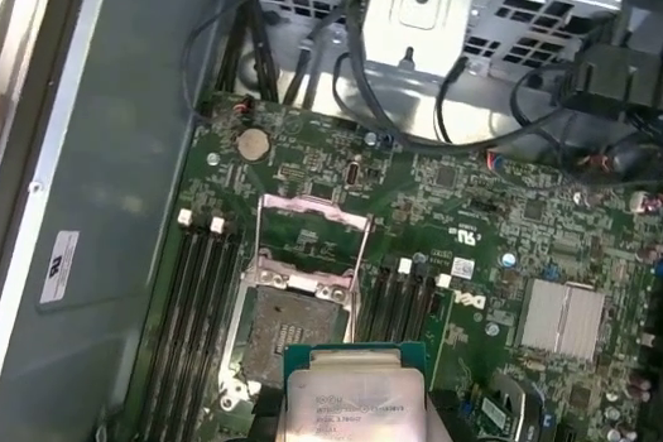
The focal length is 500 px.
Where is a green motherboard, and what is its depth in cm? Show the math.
Location: (515, 269)
Opposite edges: (159, 265), (631, 371)
Span in pixels = sqrt((631 - 159)**2 + (371 - 265)**2) = 484 px
True span ~ 30.0 cm
Depth = focal length * true span / span in pixels = 500 * 30.0 / 484 = 31.0 cm
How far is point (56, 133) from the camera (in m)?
0.170
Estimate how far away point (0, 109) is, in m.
0.340
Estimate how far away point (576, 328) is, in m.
0.298
